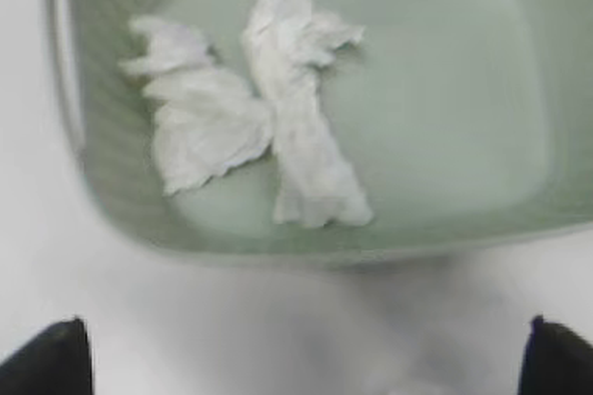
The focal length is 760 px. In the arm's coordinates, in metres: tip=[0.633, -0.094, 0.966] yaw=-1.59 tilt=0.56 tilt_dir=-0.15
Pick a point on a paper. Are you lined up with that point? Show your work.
Paper: at (291, 39)
Where the gripper would land: (255, 341)
Error right in the image ≈ 0.015 m
Error up in the image ≈ 0.135 m
Image right, in the arm's axes = (cos(yaw), sin(yaw)) = (cos(-1.59), sin(-1.59)) = (-0.019, -1.000)
Image up, in the arm's axes = (-sin(yaw), cos(yaw)) = (1.000, -0.019)
Move = error right × image right + error up × image up = 0.015 × (-0.019, -1.000) + 0.135 × (1.000, -0.019) = (0.135, -0.018) m
New position = tip + move = (0.633, -0.094) + (0.135, -0.018) = (0.768, -0.112) m
Length of the move = √(0.135² + (-0.018)²) = 0.136 m
Lined up (within 0.02 m)? 0.136 ≥ 0.02, so no
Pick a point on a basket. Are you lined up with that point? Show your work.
Basket: at (512, 104)
Where the gripper would land: (255, 341)
Error right in the image ≈ 0.121 m
Error up in the image ≈ 0.108 m
Image right, in the arm's axes = (cos(yaw), sin(yaw)) = (cos(-1.59), sin(-1.59)) = (-0.019, -1.000)
Image up, in the arm's axes = (-sin(yaw), cos(yaw)) = (1.000, -0.019)
Move = error right × image right + error up × image up = 0.121 × (-0.019, -1.000) + 0.108 × (1.000, -0.019) = (0.106, -0.123) m
New position = tip + move = (0.633, -0.094) + (0.106, -0.123) = (0.739, -0.217) m
Length of the move = √(0.106² + (-0.123)²) = 0.162 m
Lined up (within 0.02 m)? 0.162 ≥ 0.02, so no
